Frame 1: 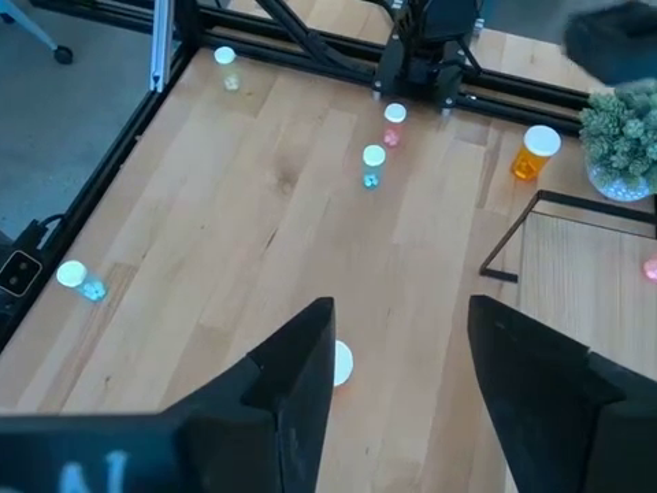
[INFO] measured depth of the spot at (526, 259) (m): 0.383
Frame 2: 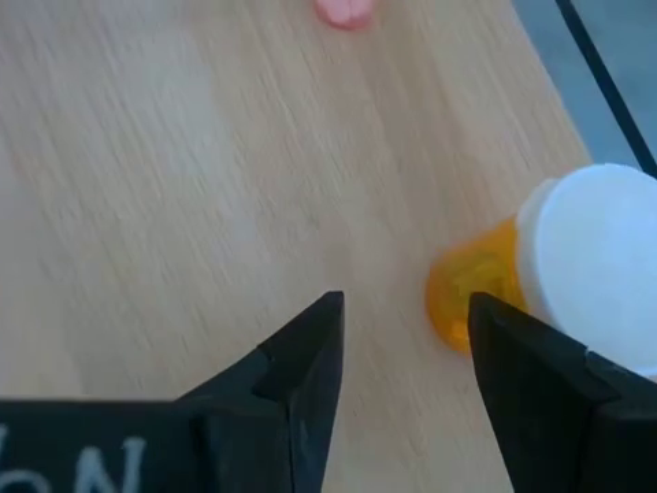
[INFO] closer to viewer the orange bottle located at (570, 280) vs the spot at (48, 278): orange bottle located at (570, 280)
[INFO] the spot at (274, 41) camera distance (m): 0.158
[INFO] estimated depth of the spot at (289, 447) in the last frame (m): 0.061
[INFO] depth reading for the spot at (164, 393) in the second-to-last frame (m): 0.482
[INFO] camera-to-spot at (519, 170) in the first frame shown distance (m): 0.590
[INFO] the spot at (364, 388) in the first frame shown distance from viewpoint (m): 0.479
